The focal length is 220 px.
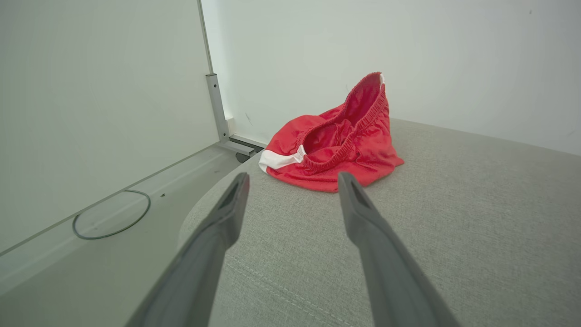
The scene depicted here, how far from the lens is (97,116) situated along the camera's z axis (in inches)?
24.34

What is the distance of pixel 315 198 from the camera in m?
0.292

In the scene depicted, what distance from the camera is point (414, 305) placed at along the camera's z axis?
0.053 metres

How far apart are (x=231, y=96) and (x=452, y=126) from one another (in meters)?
0.836

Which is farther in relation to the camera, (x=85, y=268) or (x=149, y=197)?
(x=149, y=197)

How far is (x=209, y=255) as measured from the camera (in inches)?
2.70

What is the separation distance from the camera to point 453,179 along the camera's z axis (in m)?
0.296

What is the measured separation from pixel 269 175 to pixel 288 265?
5.90 inches

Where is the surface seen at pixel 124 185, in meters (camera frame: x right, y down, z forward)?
(-0.569, 0.042, 0.741)

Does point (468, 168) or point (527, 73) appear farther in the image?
point (527, 73)

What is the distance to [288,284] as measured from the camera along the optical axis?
0.220 meters

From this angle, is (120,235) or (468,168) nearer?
(468,168)

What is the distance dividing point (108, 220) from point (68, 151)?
272 mm

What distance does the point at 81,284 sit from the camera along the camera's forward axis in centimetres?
54.1

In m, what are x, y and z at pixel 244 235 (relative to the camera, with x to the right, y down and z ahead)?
(-0.055, 0.076, 0.268)

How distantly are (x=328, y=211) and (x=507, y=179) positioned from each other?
259mm

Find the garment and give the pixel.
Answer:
[336,141]

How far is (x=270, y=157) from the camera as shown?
0.342 m
